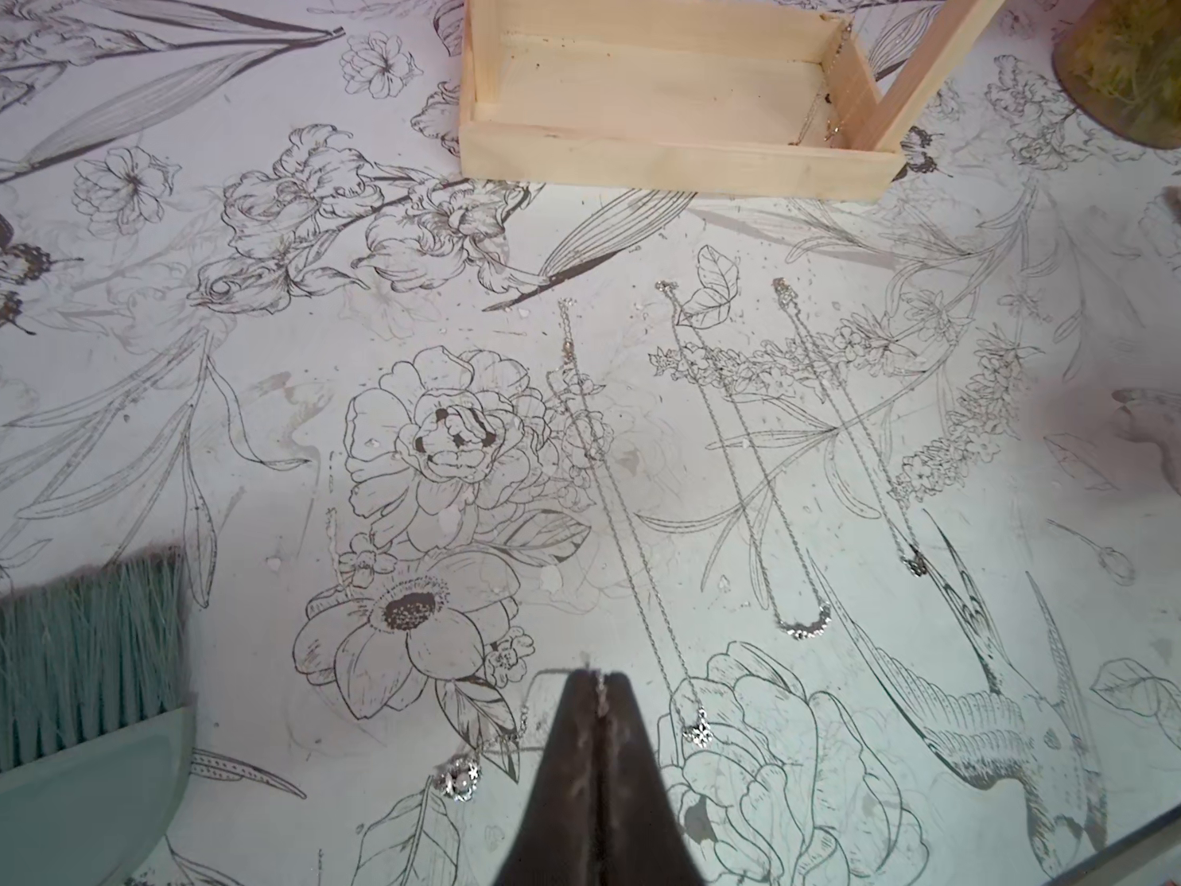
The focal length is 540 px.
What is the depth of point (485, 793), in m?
0.224
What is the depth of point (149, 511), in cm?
24.7
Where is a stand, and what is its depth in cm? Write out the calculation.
Pixel: (677, 153)
Edges: (462, 66), (954, 66)
Span in the image = 954 - 462 = 492 px
True span ≈ 30.5 cm
Distance from the camera = focal length * true span / span in the image = 540 * 30.5 / 492 = 33.5 cm
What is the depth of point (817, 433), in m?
0.316
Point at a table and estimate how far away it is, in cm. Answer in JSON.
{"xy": [1020, 443], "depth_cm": 33.4}
